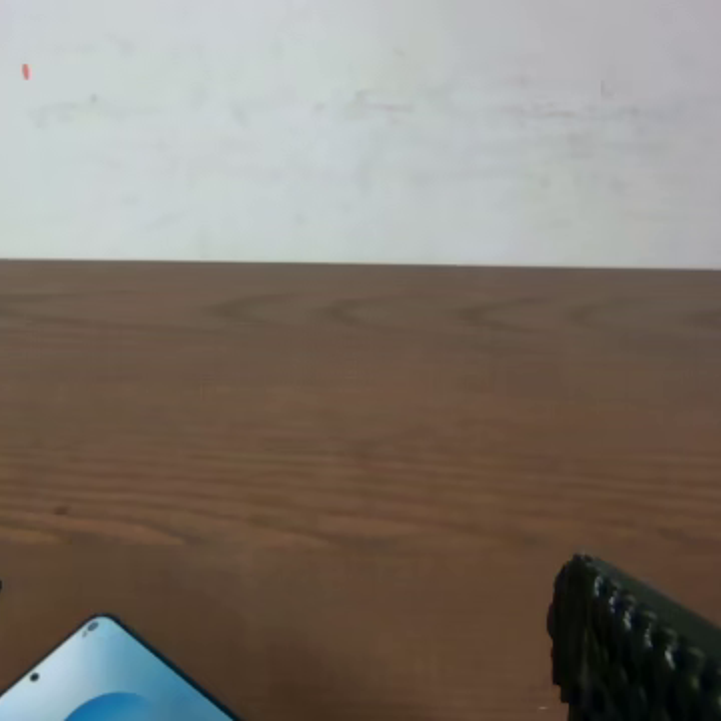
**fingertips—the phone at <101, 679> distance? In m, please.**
0.190m

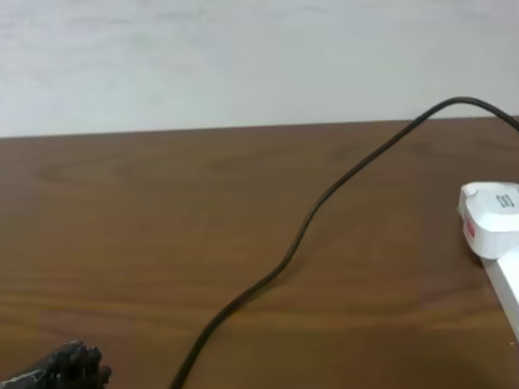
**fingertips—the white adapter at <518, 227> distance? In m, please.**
0.264m

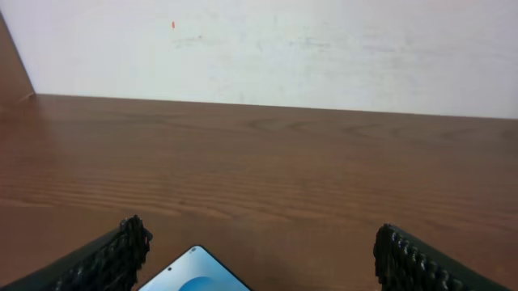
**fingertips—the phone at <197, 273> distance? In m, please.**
0.186m

